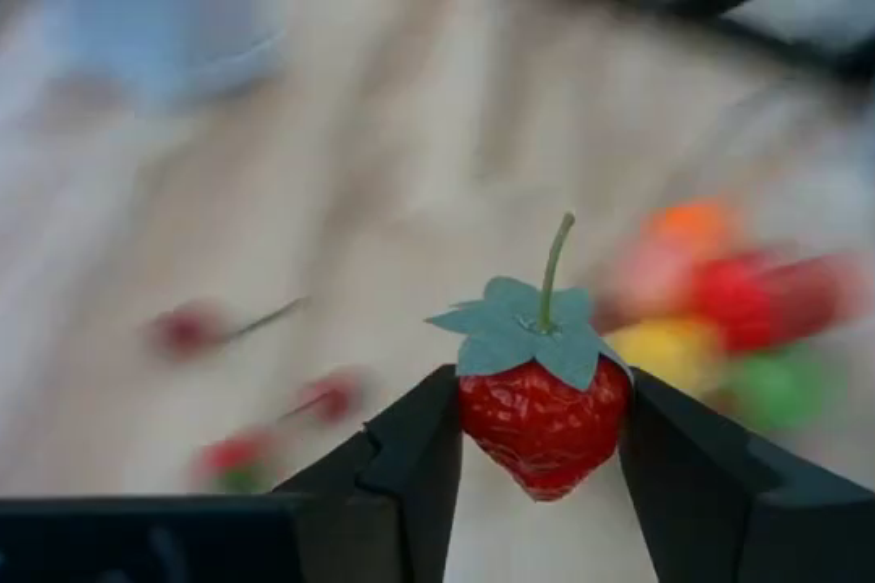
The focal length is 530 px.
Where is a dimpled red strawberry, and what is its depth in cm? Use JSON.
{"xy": [540, 371], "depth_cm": 9.6}
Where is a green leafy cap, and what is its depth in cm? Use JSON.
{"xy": [525, 324], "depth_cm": 10.6}
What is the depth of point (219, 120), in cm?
31.3
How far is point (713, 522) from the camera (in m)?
0.065
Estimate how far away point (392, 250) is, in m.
0.304
